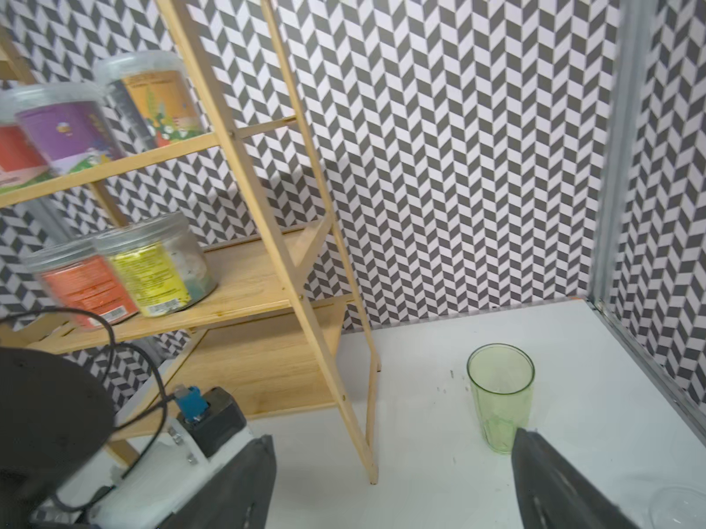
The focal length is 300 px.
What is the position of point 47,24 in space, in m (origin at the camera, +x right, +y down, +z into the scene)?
(-0.509, -0.374, 0.562)

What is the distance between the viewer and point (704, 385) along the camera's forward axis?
1.270ft

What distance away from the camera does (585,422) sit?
0.41 meters

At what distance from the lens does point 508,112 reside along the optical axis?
1.688 feet

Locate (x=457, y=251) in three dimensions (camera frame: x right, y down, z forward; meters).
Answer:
(0.235, -0.025, 0.638)

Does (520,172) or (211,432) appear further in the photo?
(520,172)

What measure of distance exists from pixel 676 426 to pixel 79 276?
76.5 cm

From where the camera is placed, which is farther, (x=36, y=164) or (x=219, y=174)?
(x=219, y=174)

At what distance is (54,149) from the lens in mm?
275

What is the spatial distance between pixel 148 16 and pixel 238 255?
42.9cm

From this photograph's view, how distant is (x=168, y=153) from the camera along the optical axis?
232 millimetres

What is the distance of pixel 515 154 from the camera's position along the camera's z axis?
0.54 metres

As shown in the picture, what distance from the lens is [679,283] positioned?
41.5 centimetres

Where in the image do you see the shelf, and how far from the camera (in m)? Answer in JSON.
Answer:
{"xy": [248, 284], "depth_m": 0.329}

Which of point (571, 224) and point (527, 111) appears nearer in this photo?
point (527, 111)

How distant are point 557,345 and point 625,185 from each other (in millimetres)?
299

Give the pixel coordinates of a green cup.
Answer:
(501, 394)

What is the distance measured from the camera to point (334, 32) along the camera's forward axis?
0.49 metres

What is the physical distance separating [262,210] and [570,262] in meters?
0.66

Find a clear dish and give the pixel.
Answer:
[699,509]
